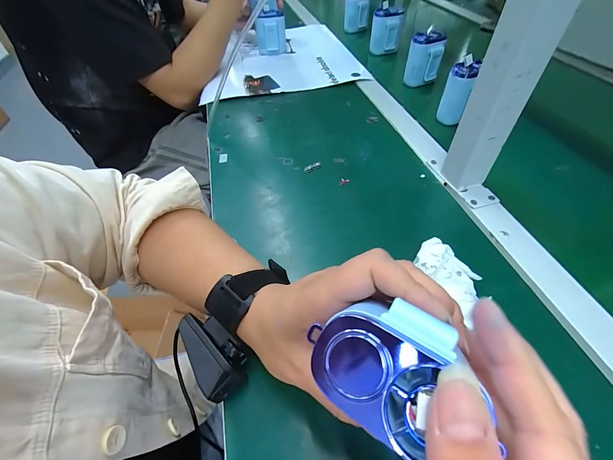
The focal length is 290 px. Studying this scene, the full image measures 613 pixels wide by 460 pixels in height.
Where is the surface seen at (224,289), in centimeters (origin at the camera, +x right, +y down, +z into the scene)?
(-6.0, 4.4, 21.6)

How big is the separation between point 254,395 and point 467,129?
0.342 meters

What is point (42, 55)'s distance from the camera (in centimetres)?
58.2

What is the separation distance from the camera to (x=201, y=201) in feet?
0.998

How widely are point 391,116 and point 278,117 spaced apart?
0.201m

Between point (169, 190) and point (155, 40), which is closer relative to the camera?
point (169, 190)

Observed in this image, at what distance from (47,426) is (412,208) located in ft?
1.236

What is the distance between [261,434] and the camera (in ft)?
0.742

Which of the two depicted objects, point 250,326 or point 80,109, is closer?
point 250,326

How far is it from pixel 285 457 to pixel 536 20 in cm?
39.5

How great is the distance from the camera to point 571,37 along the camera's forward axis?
1.858 ft

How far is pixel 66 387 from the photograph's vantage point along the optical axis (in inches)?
6.76

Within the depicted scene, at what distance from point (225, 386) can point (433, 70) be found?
61.0 centimetres

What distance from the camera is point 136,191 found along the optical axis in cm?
29.6

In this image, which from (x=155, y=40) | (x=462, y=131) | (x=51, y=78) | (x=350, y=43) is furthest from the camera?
(x=350, y=43)

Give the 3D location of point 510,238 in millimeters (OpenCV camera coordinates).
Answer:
(223, 9, 318)

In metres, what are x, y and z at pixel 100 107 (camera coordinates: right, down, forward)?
(-0.463, -0.275, 0.657)

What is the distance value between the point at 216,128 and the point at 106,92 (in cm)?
33.0

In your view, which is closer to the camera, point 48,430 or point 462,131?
point 48,430

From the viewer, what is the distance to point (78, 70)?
0.590 meters

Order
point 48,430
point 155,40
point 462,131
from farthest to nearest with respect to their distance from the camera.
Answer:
point 155,40 → point 462,131 → point 48,430

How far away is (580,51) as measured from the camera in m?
0.585

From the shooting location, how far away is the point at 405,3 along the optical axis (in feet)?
3.912
